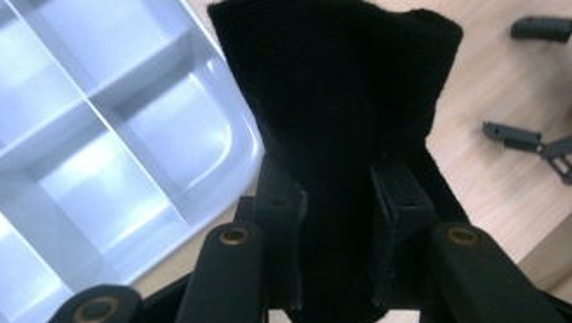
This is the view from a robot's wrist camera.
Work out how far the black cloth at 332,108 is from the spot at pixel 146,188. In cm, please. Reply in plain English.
Approximately 18.5 cm.
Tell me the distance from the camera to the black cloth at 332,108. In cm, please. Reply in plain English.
It's roughly 8.1 cm from the lens.
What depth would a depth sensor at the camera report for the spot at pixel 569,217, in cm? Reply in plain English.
Approximately 39.6 cm.
